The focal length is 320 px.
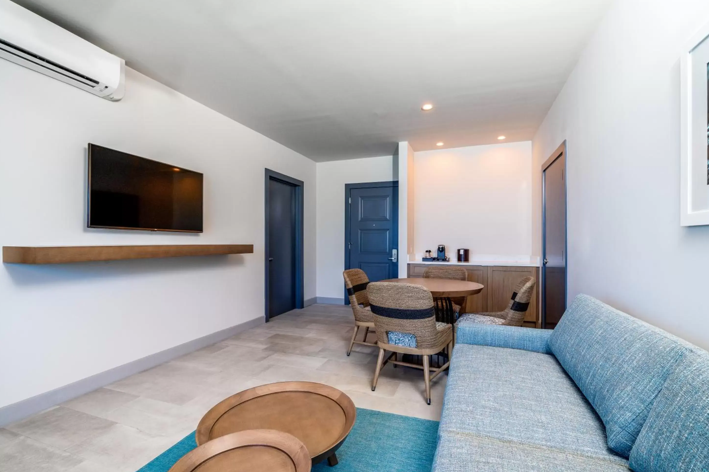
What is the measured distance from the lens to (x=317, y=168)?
6.39 meters

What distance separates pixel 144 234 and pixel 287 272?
2791 millimetres

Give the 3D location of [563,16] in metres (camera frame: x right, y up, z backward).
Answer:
(1.44, 1.52, -2.21)

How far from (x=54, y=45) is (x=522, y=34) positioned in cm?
330

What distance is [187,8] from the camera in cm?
214

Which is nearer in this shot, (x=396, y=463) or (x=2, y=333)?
(x=396, y=463)

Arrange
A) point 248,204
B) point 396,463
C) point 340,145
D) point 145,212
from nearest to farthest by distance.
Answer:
point 396,463 < point 145,212 < point 248,204 < point 340,145

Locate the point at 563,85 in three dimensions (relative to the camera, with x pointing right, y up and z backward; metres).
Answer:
(2.06, 1.49, -3.16)

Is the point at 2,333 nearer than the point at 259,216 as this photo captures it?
Yes

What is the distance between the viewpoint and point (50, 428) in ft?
6.71

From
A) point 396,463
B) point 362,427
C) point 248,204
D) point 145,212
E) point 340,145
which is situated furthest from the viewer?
point 340,145

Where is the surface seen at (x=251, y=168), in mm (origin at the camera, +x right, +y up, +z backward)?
(-1459, 947, -4508)

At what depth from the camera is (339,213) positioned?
243 inches

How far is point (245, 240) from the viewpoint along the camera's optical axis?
4.35 metres

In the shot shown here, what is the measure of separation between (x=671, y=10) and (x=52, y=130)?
3.78 m

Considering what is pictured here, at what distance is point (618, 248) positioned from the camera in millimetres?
1968

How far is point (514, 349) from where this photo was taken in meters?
2.17

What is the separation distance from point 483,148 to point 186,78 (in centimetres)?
428

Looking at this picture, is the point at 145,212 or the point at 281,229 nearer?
the point at 145,212

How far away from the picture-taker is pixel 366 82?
314 centimetres

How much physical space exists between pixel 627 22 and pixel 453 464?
251 cm

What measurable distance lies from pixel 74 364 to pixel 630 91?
13.8 ft

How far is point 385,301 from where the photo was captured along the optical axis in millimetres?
2424
